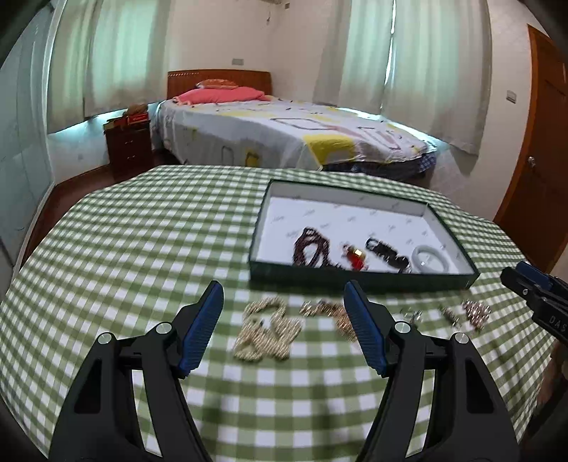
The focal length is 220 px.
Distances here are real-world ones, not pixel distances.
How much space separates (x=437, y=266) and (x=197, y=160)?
1213 millimetres

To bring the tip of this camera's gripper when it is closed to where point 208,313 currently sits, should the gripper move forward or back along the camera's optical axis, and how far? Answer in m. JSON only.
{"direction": "back", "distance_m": 0.038}

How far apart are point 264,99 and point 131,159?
1470 mm

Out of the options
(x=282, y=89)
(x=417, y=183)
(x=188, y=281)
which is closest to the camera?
(x=188, y=281)

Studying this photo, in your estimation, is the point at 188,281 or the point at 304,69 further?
the point at 304,69

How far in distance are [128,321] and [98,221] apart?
0.241m

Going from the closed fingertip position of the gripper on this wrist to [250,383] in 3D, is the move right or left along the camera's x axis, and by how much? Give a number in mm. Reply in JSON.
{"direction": "left", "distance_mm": 28}

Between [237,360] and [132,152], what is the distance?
2.126m

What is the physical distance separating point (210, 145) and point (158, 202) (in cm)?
70.3

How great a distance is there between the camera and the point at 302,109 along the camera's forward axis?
4.389 ft

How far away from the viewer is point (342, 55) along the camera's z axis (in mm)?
1528

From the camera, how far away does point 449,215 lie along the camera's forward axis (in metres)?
0.435

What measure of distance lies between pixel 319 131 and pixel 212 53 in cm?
227.6

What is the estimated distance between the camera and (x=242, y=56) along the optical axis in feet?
6.797

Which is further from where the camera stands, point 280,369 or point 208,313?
point 280,369

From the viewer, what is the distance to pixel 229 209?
1.178 ft

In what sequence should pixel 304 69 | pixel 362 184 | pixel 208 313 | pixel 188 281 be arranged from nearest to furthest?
pixel 208 313 < pixel 188 281 < pixel 362 184 < pixel 304 69

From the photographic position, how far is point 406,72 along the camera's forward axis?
1.205m

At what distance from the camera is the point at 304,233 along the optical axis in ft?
0.984

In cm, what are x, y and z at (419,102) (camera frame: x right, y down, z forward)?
(104.1, -97.5, 124.1)

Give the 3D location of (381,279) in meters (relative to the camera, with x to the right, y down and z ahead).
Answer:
(0.109, 0.057, 0.225)

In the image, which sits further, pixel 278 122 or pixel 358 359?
pixel 278 122

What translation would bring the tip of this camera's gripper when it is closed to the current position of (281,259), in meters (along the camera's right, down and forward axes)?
(-0.003, 0.003, 0.141)

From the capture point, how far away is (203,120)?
978 millimetres

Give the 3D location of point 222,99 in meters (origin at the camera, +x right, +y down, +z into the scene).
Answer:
(-0.572, -1.205, 1.723)

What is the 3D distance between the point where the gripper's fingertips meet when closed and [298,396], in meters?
0.103

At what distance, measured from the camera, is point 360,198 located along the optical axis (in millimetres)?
396
